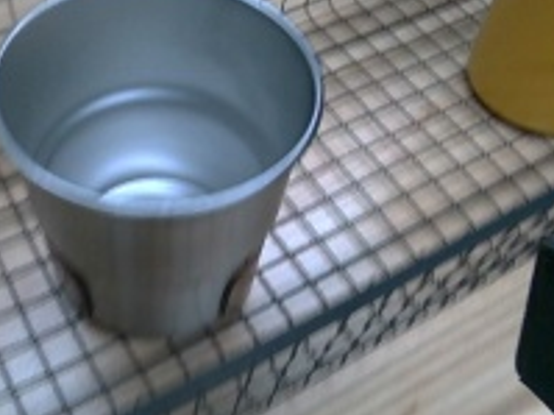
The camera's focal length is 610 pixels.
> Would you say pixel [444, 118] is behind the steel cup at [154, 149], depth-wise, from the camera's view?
Yep
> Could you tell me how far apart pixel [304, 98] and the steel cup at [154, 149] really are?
5.8 centimetres
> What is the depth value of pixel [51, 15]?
15.0 centimetres
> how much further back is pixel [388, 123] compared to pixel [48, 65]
9.8 centimetres
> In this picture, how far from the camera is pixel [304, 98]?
15.7 centimetres
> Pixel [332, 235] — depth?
22.4 centimetres
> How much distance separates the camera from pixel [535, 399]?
20.4 centimetres
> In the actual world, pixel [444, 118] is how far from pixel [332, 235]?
7.6 centimetres
